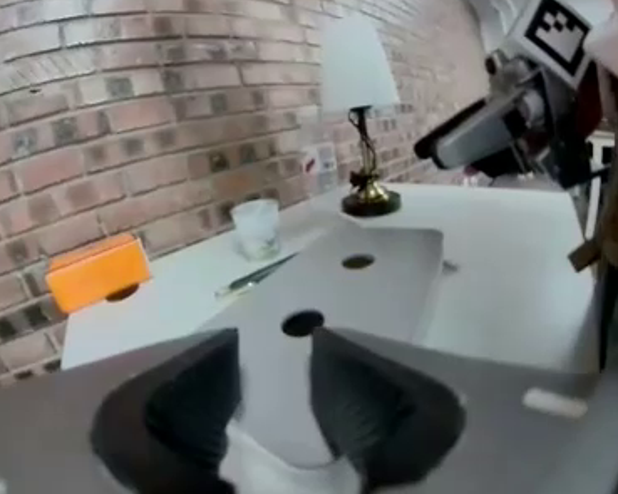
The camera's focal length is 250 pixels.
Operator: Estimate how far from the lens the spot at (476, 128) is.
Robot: 0.225 meters.
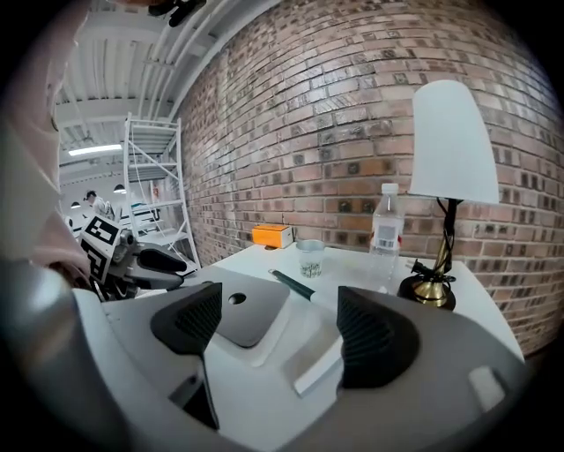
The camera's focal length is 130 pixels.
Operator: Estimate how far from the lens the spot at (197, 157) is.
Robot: 0.960 meters.
